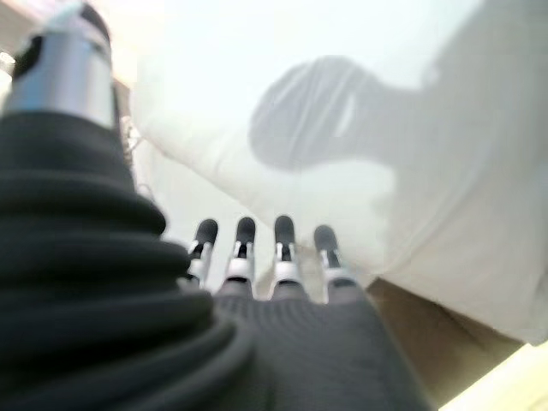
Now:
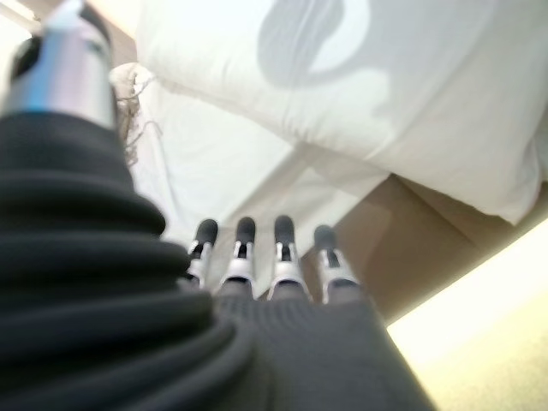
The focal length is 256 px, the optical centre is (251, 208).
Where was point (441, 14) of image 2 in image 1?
[449, 164]
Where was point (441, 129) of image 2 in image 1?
[454, 272]
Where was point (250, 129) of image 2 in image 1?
hidden
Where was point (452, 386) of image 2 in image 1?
out of view
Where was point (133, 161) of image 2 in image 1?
hidden
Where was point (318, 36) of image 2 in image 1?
[319, 163]
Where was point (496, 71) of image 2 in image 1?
[509, 221]
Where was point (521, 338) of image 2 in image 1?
out of view
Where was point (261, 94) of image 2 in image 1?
[261, 203]
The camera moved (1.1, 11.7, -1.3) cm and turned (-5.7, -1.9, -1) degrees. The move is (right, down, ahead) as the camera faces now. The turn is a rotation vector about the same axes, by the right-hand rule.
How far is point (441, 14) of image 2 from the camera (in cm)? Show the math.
In image 1: (449, 164)
Lens distortion: small
Without the rotation = (449, 164) rotated by (5.7, 1.9, 1) degrees = (469, 139)
Shift in y = 139 - 14 = 125 px
Pixels from centre = 139 - 208 = -69 px
Depth = (focal length · move down - pixels from centre · move ahead) / shift = (256 · 11.7 - (-69) · (-1.3)) / 125 = (2995.2 - 89.7) / 125 = 2905.5 / 125 = 23.2 cm
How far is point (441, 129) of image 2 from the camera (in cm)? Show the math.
In image 1: (454, 272)
Lens distortion: small
Without the rotation = (454, 272) rotated by (5.7, 1.9, 1) degrees = (463, 250)
Shift in y = 250 - 129 = 121 px
Pixels from centre = 250 - 208 = 42 px
Depth = (focal length · move down - pixels from centre · move ahead) / shift = (256 · 11.7 - 42 · (-1.3)) / 121 = (2995.2 - (-54.6)) / 121 = 3049.8 / 121 = 25.2 cm
